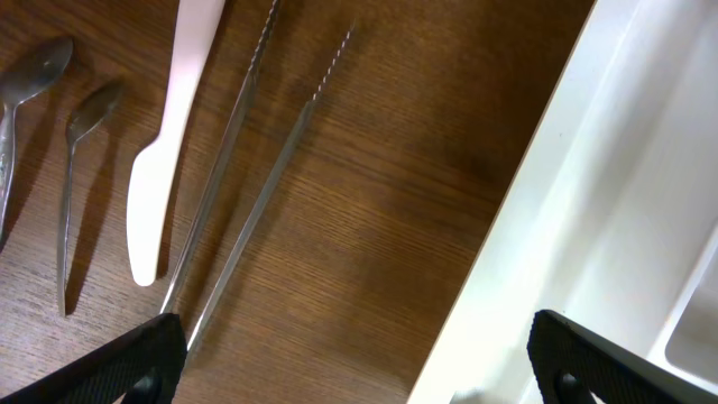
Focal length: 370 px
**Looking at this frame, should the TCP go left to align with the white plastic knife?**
yep

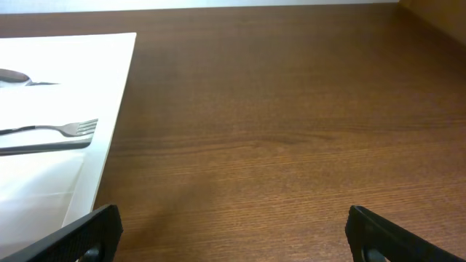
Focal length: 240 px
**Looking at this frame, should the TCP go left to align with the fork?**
yep

